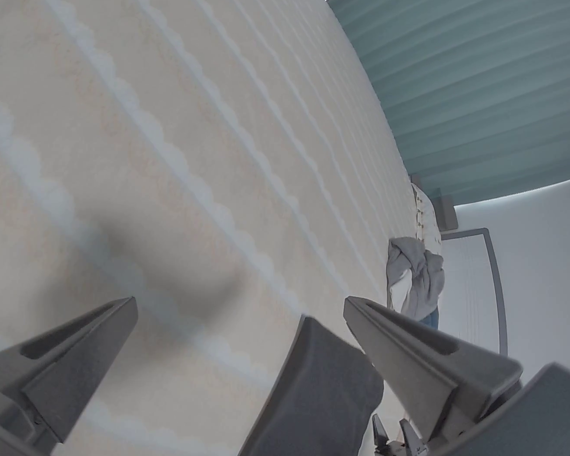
(1) how far away is the spot at (369, 326) from the spot at (273, 34)
In cm, please. Answer in a sentence.
Solution: A string stretched from the spot at (273, 34) to the spot at (369, 326) would measure 38.0 cm.
(2) is the spot at (273, 34) behind the spot at (350, 138) depth-wise
Solution: no
(3) Give me the depth of the spot at (84, 253). In cm, please. Answer in a sentence.
Solution: Measured from the camera, the spot at (84, 253) is 8.9 cm away.
(4) At what distance from the camera does the spot at (159, 365) appear? In cm, please. Answer in a sentence.
Solution: The camera depth at the spot at (159, 365) is 11.7 cm.
